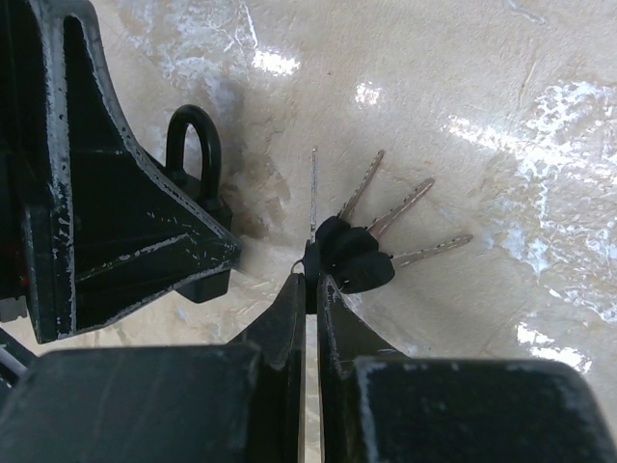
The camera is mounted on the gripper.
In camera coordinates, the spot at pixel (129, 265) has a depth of 13.7cm.
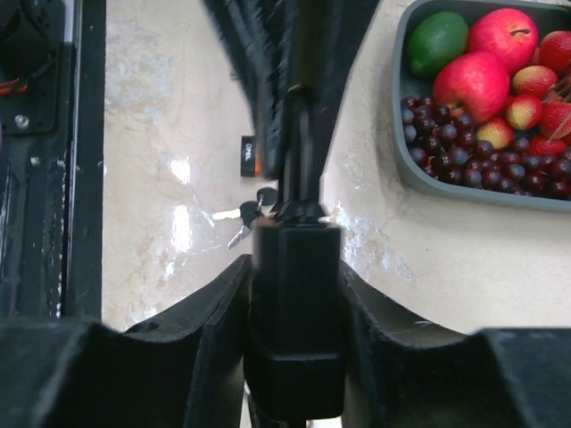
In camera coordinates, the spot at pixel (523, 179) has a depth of 39.3cm.
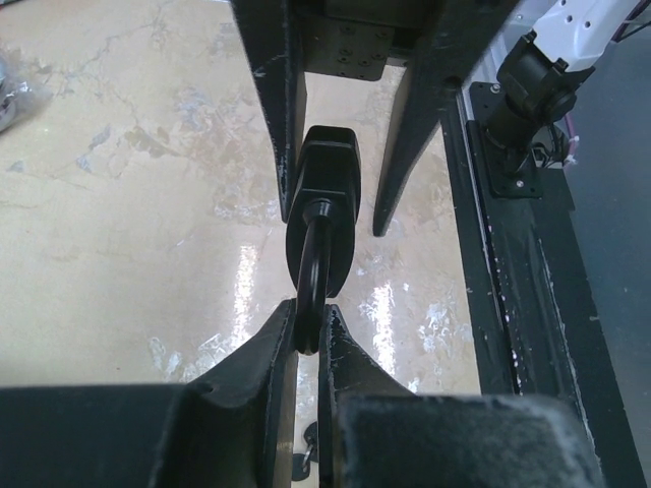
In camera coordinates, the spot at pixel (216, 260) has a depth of 43.1cm.
